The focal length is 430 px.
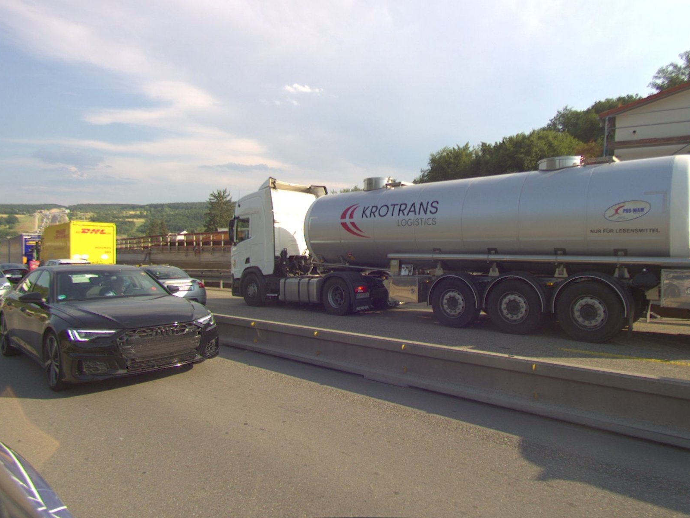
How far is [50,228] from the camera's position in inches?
1238

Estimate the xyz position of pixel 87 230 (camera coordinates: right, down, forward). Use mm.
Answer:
(-16502, -1754, 28403)

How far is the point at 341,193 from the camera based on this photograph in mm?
12126

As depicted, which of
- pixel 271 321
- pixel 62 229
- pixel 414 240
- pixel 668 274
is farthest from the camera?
pixel 62 229

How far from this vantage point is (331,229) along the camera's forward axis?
11.6 m

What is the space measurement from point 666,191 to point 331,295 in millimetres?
7568

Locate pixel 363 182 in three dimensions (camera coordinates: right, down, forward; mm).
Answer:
(497, -1963, 11358)

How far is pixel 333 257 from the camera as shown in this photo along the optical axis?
11.9 metres

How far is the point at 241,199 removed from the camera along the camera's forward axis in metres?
14.3

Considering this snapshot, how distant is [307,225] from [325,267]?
1.26 m

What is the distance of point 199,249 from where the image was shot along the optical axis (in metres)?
36.1

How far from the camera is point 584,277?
28.9ft

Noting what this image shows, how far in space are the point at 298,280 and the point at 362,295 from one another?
2.38 metres

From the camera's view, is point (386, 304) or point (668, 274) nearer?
point (668, 274)

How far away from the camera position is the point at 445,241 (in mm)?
9252

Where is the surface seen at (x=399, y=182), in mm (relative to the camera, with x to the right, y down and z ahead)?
(1374, -1890, 10864)

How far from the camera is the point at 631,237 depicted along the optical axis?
689 cm

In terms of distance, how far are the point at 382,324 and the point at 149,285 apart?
15.9ft

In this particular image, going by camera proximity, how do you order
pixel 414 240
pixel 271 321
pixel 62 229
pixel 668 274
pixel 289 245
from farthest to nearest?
pixel 62 229 → pixel 289 245 → pixel 271 321 → pixel 414 240 → pixel 668 274

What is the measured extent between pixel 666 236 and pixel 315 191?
1059 centimetres

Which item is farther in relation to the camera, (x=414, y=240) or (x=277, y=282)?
(x=277, y=282)

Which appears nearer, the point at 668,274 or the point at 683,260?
the point at 683,260

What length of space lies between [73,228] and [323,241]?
75.5 feet
